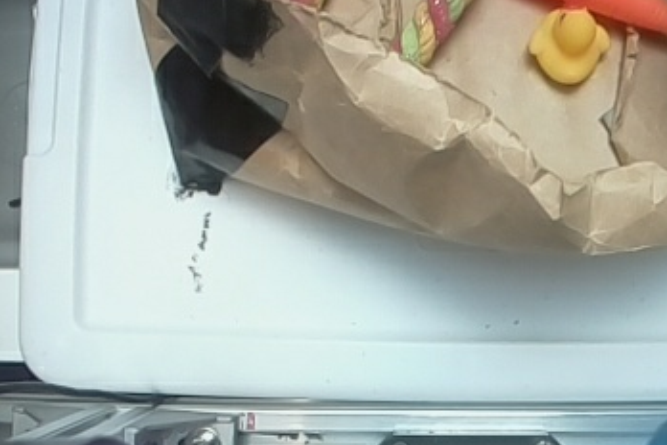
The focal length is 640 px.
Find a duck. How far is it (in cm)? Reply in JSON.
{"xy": [568, 43], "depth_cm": 26.3}
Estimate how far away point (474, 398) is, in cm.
27.1
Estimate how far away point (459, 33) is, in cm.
28.3
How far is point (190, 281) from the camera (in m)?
0.278
